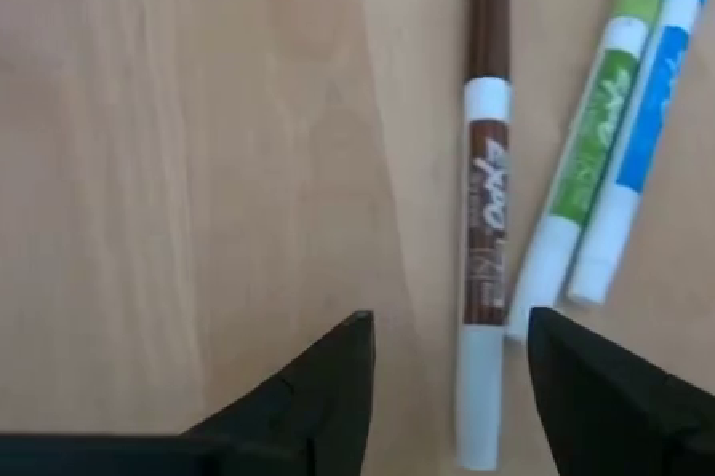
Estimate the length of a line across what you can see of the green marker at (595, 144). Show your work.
Actual span ≈ 1.0 cm
Opposite edges: (569, 136), (610, 150)
Apparent span = sqrt((610 - 569)^2 + (150 - 136)^2) = 43 px
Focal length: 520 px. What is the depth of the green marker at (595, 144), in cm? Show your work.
Distance = focal length * actual span / apparent span = 520 * 1.0 / 43 = 12.1 cm
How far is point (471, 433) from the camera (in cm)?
11.2
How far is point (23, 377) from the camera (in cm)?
10.7
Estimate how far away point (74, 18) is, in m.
0.125
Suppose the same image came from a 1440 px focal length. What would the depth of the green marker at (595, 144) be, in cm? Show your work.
Distance = focal length * actual span / apparent span = 1440 * 1.0 / 43 = 33.5 cm
